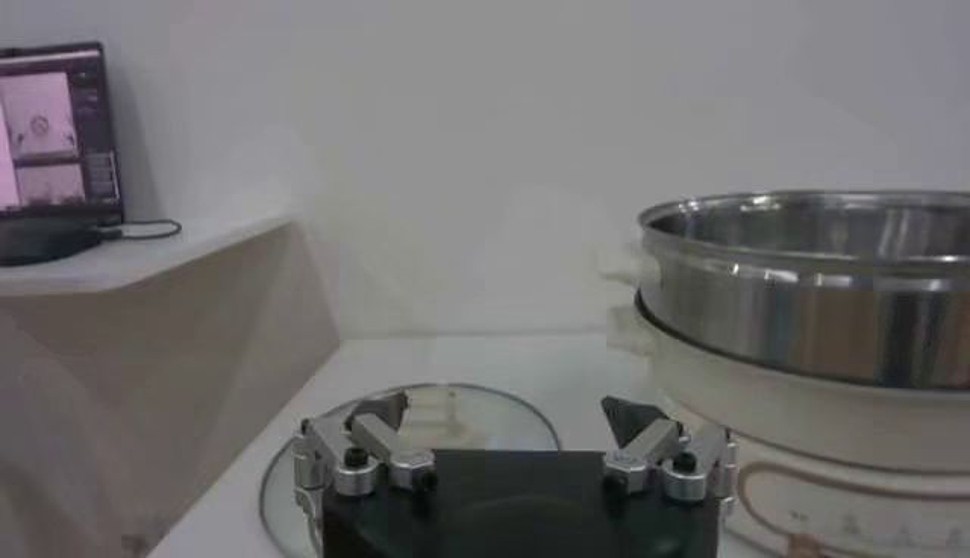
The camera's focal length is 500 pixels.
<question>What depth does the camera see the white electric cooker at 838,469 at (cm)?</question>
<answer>roughly 31.1 centimetres</answer>
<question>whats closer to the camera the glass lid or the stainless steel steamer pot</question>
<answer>the stainless steel steamer pot</answer>
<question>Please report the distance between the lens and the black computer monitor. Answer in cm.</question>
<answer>roughly 73.3 centimetres</answer>
